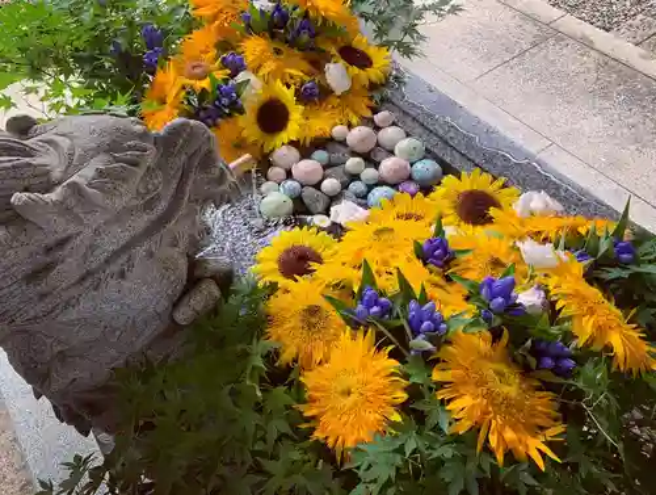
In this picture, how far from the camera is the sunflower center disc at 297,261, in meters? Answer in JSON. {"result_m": 1.27}
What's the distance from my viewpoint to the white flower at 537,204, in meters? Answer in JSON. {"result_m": 1.28}
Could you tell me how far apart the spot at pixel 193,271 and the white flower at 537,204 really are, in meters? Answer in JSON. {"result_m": 0.40}
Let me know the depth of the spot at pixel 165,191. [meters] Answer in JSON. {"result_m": 1.09}
